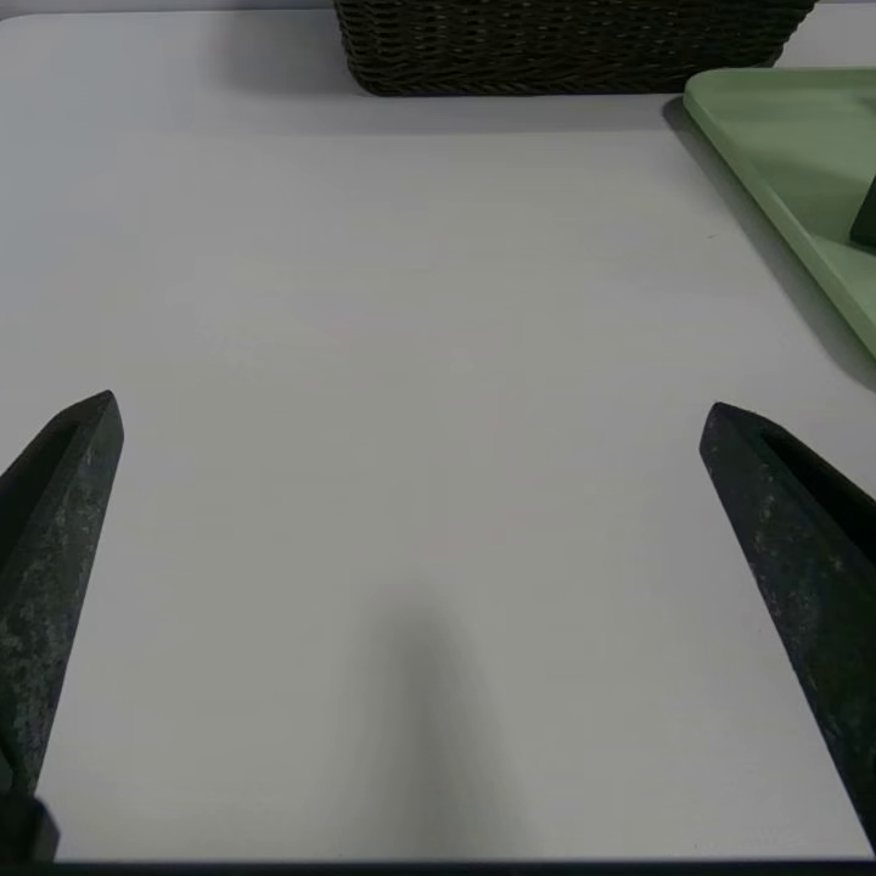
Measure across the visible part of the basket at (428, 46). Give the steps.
Actual size ≈ 23.4 cm
Opposite edges: (344, 48), (781, 48)
Size in pixels = 781 - 344 = 437 px
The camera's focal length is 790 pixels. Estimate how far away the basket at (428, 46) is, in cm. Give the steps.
Depth = focal length × actual size / size in pixels = 790 × 23.4 / 437 = 42.3 cm
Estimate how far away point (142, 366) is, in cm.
27.4
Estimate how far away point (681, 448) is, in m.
0.241
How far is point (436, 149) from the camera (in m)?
0.390
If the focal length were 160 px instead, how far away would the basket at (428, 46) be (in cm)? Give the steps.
Depth = focal length × actual size / size in pixels = 160 × 23.4 / 437 = 8.6 cm
